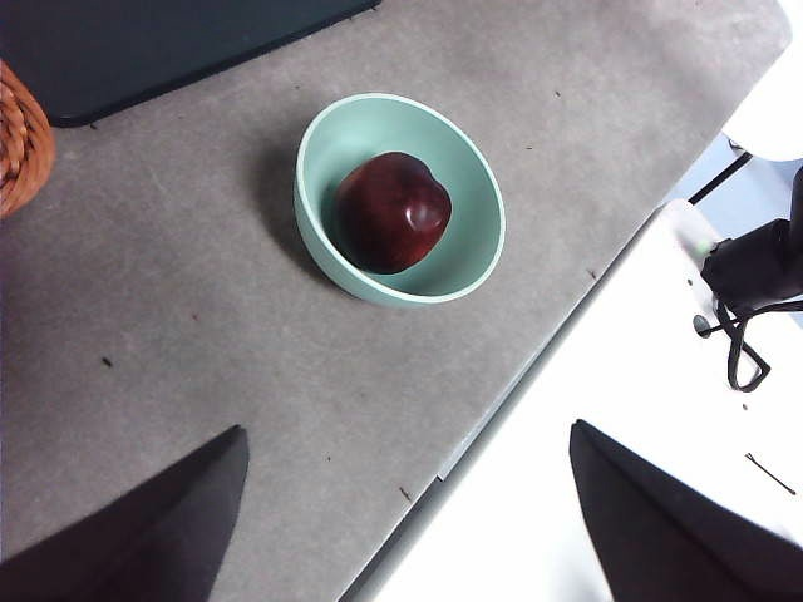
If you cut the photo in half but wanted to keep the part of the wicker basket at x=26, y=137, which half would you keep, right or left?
left
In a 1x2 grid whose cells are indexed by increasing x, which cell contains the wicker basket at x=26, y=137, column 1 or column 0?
column 0
